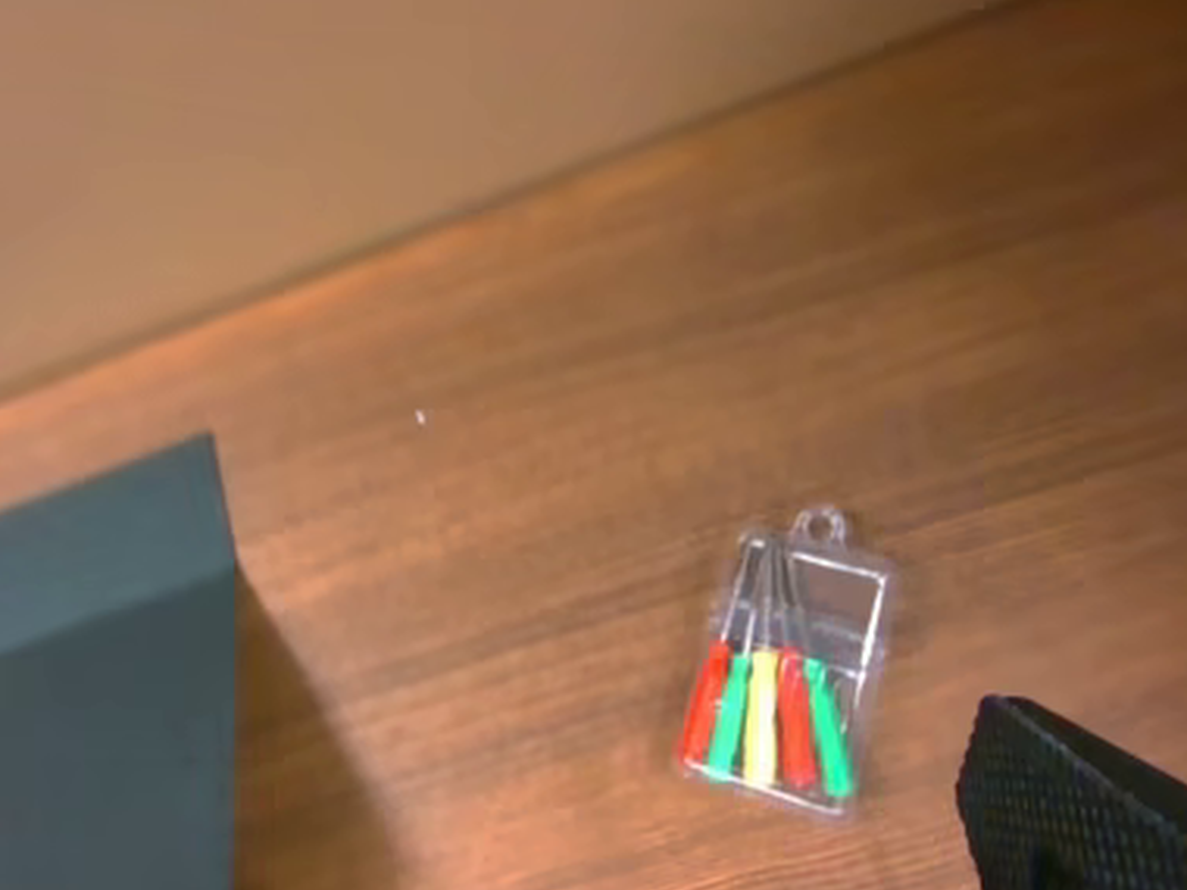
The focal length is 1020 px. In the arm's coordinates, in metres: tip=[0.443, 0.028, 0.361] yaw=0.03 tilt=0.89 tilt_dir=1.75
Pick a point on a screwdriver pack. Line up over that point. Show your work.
Screwdriver pack: at (773, 741)
Where the gripper would land: (640, 833)
Error right in the image ≈ 0.057 m
Error up in the image ≈ 0.034 m
Image right, in the arm's axes = (cos(yaw), sin(yaw)) = (cos(0.03), sin(0.03)) = (1.000, 0.030)
Image up, in the arm's axes = (-sin(yaw), cos(yaw)) = (-0.030, 1.000)
Move = error right * image right + error up * image up = 0.057 * (1.000, 0.030) + 0.034 * (-0.030, 1.000) = (0.056, 0.036) m
Target = tip + move = (0.443, 0.028) + (0.056, 0.036) = (0.499, 0.064) m
Length of the move = sqrt(0.056^2 + 0.036^2) = 0.067 m
Lined up already (within 0.02 m)? 0.067 >= 0.02, so no
